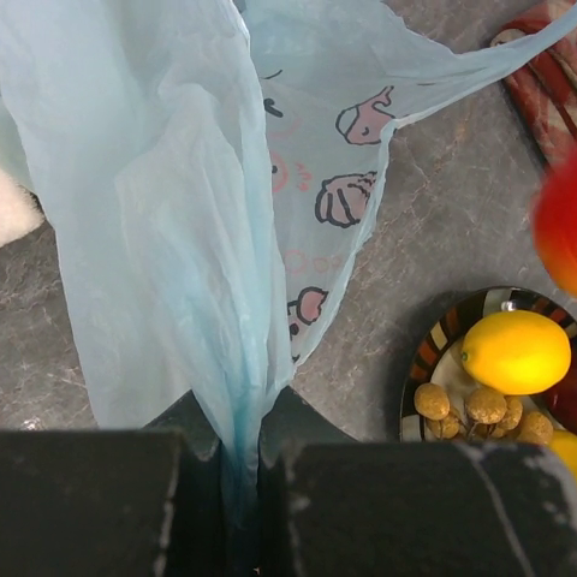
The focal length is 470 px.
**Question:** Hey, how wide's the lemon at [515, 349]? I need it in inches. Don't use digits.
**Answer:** Three inches.

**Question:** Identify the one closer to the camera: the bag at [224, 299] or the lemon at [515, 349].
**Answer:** The bag.

